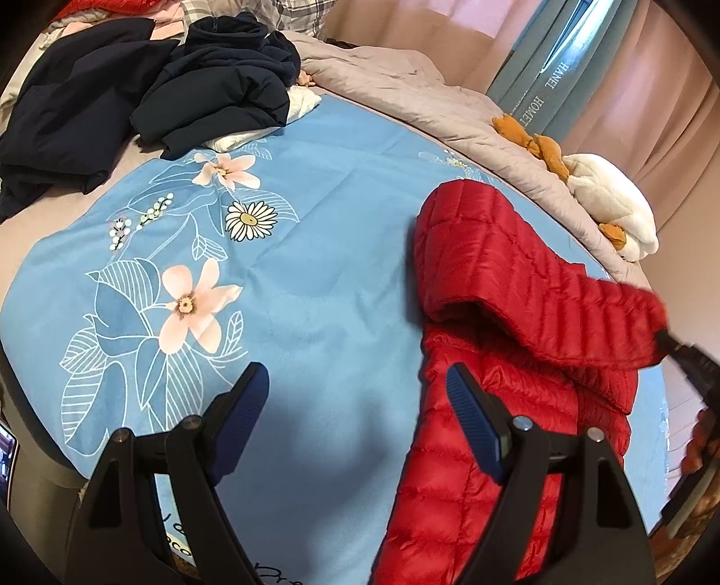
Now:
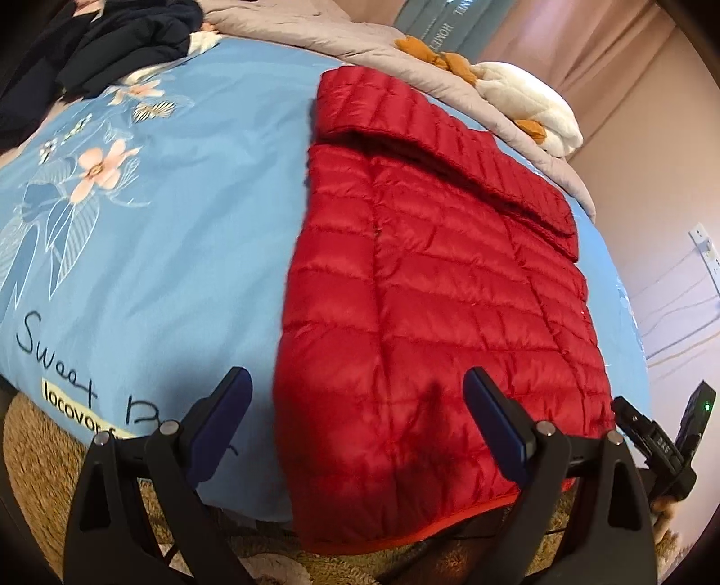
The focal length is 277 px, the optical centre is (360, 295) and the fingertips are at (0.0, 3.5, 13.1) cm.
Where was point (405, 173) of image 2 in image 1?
[510, 366]
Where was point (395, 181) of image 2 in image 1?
[501, 381]
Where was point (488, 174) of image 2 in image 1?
[576, 340]
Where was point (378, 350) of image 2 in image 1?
[453, 555]
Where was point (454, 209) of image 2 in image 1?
[542, 403]
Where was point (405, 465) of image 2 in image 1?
out of view
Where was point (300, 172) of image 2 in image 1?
[415, 361]
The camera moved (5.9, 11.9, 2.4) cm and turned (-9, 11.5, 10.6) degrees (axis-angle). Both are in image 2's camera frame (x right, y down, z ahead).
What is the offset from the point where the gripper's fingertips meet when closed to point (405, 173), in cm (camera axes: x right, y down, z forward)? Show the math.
Same point in image 1: (510, 366)
Lens distortion: too large to triangulate
Depth ~ 23.4 cm
Right of the camera ~ 4.1 cm
Down from the camera ~ -11.2 cm
Offset = (right, down, depth) - fingertips = (4.1, -11.2, 23.4) - (0.0, 3.5, 13.1) = (4.1, -14.7, 10.3) cm
Would the fingertips close on that exact spot? no
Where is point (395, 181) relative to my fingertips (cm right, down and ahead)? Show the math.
Same point in image 1: (501, 381)
Lens distortion: too large to triangulate
Depth ~ 22.2 cm
Right of the camera ~ 3.0 cm
Down from the camera ~ -9.8 cm
Offset = (right, down, depth) - fingertips = (3.0, -9.8, 22.2) - (0.0, 3.5, 13.1) = (3.0, -13.3, 9.1) cm
Would the fingertips close on that exact spot? no
